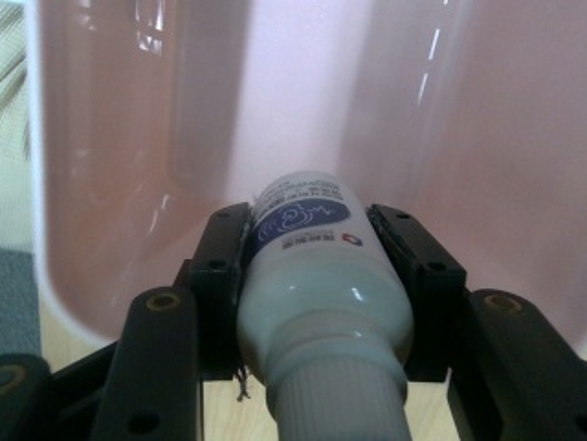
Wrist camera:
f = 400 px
Input: Quick one: depth of the point at (145,50)? Reply in plain English.
Output: Maybe 19 cm.
Input: Quick one: depth of the point at (503,322)? Reply in plain English.
Output: Maybe 7 cm.
Input: Quick one: depth of the point at (534,96)? Reply in plain English.
Output: Maybe 22 cm.
